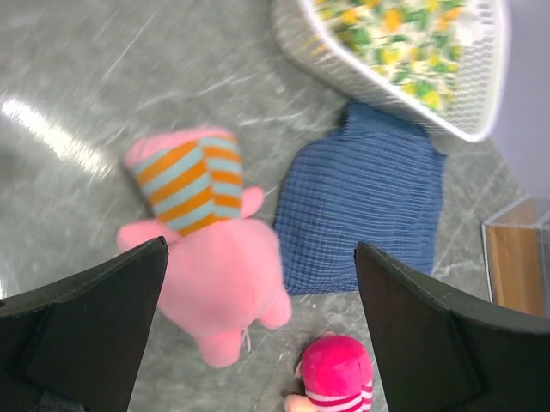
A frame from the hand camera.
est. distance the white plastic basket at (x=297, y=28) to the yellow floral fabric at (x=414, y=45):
6 inches.
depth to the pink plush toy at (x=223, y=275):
10 inches.
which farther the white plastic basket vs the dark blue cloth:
The dark blue cloth.
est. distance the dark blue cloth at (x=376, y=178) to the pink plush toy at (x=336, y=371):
8 inches.
